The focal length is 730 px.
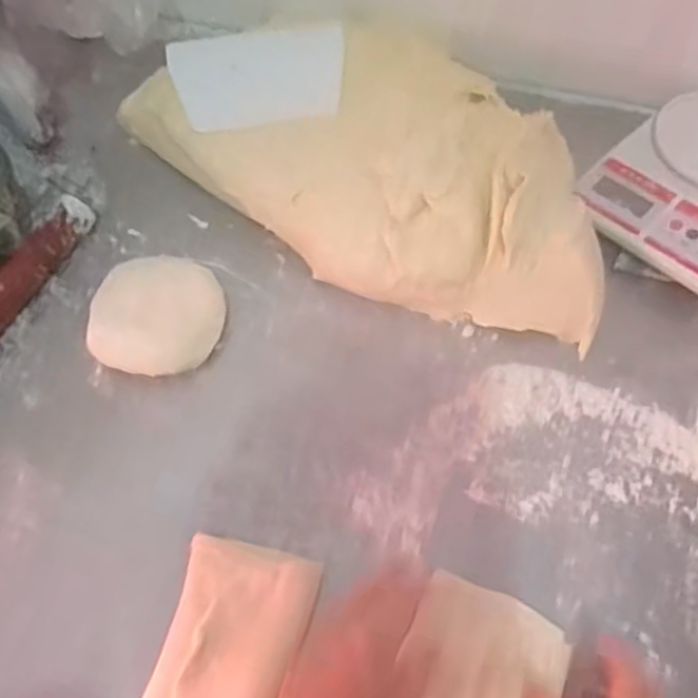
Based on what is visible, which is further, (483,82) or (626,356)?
(483,82)

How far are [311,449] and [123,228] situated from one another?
25.3 centimetres

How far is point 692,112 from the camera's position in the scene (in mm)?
648

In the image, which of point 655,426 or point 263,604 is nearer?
point 263,604

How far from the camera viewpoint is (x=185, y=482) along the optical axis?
53.8cm

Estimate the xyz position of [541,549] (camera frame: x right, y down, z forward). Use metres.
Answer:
(0.137, 0.143, 0.520)

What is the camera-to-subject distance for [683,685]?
48.0 centimetres

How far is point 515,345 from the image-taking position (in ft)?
1.944

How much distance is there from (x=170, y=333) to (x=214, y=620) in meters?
0.208

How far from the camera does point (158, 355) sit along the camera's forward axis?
54.8 centimetres

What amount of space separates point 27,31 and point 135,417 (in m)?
0.423

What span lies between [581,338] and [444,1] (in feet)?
1.114

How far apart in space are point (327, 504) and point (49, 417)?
0.718ft

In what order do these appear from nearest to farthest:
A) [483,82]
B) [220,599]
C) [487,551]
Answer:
[220,599] < [487,551] < [483,82]

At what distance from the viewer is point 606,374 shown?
1.888 feet

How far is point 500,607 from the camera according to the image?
47.3 cm

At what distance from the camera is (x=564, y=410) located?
56.5cm

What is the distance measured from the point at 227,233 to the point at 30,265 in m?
0.157

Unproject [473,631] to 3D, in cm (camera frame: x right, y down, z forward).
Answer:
(8.0, 18.1, 46.9)

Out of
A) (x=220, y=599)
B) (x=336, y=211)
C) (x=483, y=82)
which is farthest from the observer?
(x=483, y=82)

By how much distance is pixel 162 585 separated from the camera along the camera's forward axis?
509mm

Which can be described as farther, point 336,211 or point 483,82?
point 483,82

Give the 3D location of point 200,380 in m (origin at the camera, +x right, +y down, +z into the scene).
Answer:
(-0.114, 0.024, 0.561)
